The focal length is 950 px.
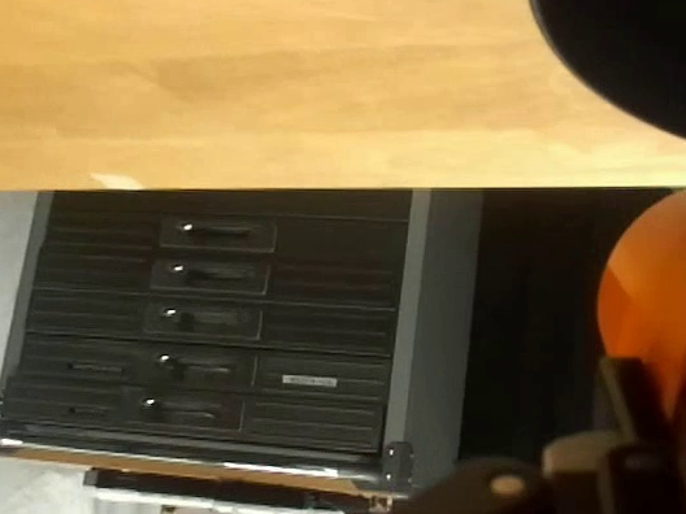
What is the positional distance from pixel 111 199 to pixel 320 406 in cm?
50.6

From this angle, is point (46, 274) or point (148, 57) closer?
point (148, 57)

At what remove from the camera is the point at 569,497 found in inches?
4.74

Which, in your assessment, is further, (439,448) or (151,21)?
(439,448)

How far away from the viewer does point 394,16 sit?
330mm

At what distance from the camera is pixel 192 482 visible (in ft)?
5.321

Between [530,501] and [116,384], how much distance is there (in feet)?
4.983

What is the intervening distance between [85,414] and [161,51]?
4.210ft

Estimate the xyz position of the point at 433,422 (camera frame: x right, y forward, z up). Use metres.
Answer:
(0.152, 1.584, -0.279)

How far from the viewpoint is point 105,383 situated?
1583 millimetres

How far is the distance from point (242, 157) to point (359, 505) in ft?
4.055

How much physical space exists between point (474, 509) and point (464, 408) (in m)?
1.701

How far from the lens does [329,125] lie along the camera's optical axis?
0.425 m

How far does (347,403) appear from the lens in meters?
1.449

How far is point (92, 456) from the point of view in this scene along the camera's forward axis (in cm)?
157.2

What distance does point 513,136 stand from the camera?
39.9 cm

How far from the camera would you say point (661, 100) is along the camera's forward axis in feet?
0.741

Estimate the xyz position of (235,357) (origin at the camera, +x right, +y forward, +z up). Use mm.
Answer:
(-164, 1519, -158)

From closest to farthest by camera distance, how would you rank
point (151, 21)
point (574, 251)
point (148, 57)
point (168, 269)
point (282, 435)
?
1. point (151, 21)
2. point (148, 57)
3. point (282, 435)
4. point (168, 269)
5. point (574, 251)

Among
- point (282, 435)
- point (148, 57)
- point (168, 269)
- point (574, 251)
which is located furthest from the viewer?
point (574, 251)

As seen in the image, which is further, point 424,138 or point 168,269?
point 168,269

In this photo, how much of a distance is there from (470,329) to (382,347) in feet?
1.243

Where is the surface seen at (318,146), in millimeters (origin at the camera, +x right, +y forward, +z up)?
(-10, 450, 51)
